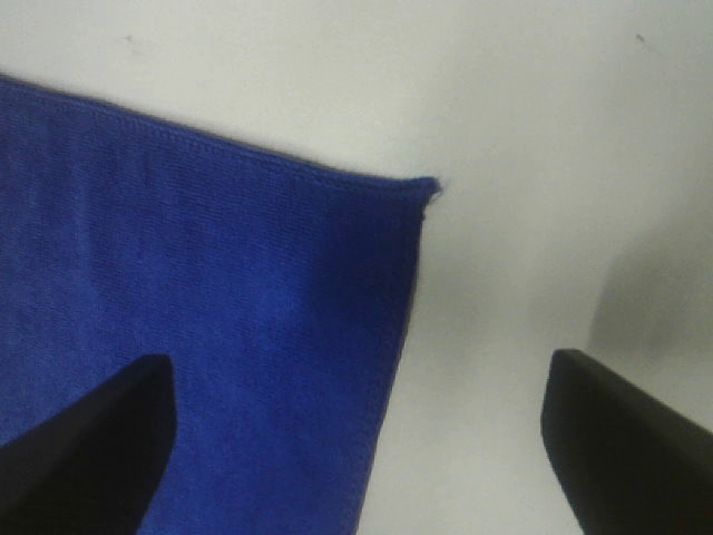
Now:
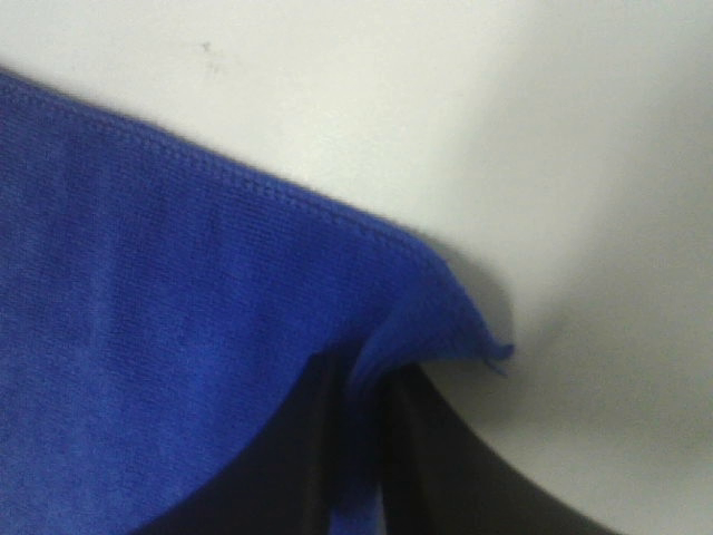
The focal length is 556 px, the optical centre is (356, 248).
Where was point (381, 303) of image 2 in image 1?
[274, 215]
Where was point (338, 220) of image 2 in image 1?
[240, 161]
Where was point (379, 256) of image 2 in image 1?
[268, 183]
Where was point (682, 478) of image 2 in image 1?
[486, 314]
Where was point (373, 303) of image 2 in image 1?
[269, 216]
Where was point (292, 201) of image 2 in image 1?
[209, 152]
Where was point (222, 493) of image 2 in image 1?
on the gripper
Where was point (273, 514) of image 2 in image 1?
on the gripper
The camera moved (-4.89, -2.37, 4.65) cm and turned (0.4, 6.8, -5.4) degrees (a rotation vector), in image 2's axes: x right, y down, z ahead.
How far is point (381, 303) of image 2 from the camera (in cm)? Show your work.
In image 1: (274, 215)
Lens distortion: small
Corrected for the turn = (274, 215) rotated by (-0.4, -6.8, 5.4) degrees = (209, 207)
Disparity in x = 209 - 381 = -172 px
Pixels from centre = 209 - 356 = -147 px
Depth = (focal length * move right - pixels from centre * move ahead) / disparity = (556 * (-4.89) - (-147) * 4.65) / (-172) = (-2718.84 - (-683.55)) / (-172) = -2035.29 / (-172) = 11.8 cm
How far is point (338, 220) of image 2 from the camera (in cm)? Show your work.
In image 1: (240, 161)
Lens distortion: small
Corrected for the turn = (240, 161) rotated by (-0.4, -6.8, 5.4) degrees = (178, 148)
Disparity in x = 178 - 338 = -160 px
Pixels from centre = 178 - 356 = -178 px
Depth = (focal length * move right - pixels from centre * move ahead) / disparity = (556 * (-4.89) - (-178) * 4.65) / (-160) = (-2718.84 - (-827.7)) / (-160) = -1891.14 / (-160) = 11.8 cm
